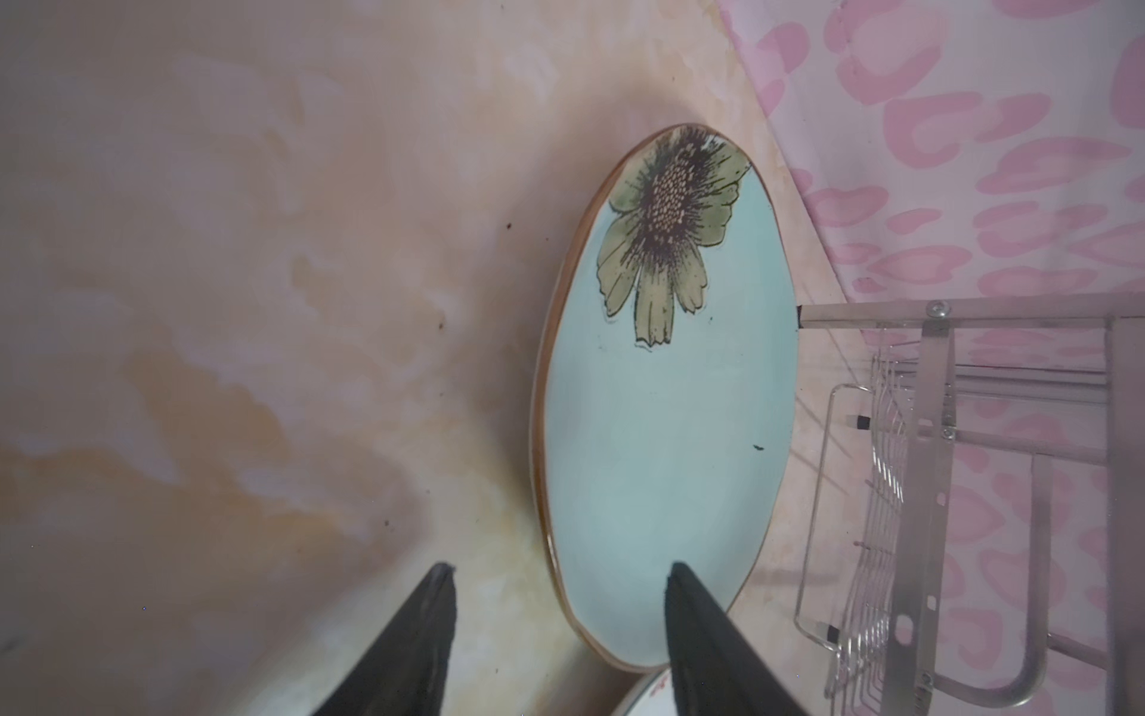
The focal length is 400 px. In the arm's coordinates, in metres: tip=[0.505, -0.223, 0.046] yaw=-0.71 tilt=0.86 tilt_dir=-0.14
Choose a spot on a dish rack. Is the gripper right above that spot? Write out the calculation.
Dish rack: pixel (884, 679)
Where the gripper would land: (476, 541)
Offset right in the image: about 0.189 m
Offset up in the image: about -0.104 m
Image right, in the arm's axes = (cos(yaw), sin(yaw)) = (cos(-0.71), sin(-0.71)) = (0.758, -0.652)
Image up, in the arm's axes = (-sin(yaw), cos(yaw)) = (0.652, 0.758)
Move = offset right * image right + offset up * image up = 0.189 * (0.758, -0.652) + (-0.104) * (0.652, 0.758) = (0.075, -0.202) m
New position = tip + move = (0.505, -0.223) + (0.075, -0.202) = (0.580, -0.425) m
Length of the move = sqrt(0.075^2 + (-0.202)^2) = 0.215 m
Lined up (within 0.02 m)? 0.215 >= 0.02, so no
